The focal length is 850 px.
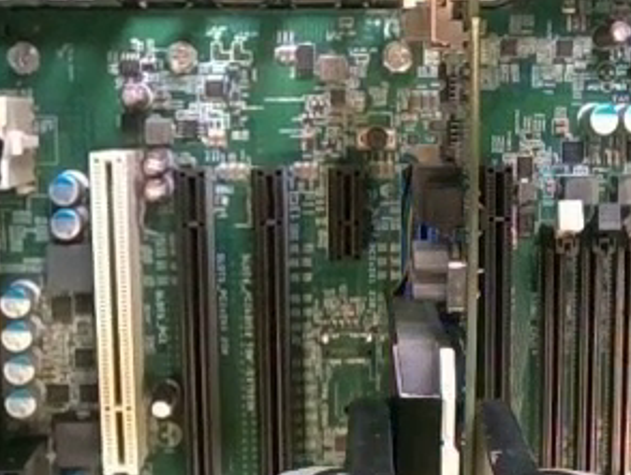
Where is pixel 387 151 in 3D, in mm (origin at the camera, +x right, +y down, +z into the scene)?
(20, -24, 233)

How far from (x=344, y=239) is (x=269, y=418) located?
0.178ft

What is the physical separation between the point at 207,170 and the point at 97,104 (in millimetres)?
35

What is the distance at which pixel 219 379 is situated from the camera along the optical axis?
0.782 ft

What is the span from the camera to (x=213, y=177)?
232 mm

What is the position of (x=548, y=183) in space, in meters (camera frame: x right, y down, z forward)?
(0.066, -0.015, 0.234)

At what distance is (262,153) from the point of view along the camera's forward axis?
9.16 inches

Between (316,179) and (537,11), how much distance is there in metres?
0.077

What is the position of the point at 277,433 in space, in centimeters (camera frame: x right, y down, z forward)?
(-1.0, 5.4, 23.9)

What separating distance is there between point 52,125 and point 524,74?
0.130 metres

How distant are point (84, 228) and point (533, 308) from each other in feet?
0.413

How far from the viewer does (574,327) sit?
9.33 inches

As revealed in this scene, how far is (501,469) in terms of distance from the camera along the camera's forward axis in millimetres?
125

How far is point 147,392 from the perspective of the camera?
0.237 metres

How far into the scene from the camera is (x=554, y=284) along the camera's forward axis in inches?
9.23

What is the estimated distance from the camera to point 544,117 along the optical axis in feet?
0.760

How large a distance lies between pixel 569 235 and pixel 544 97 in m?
0.039

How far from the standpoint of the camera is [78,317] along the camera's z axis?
237mm
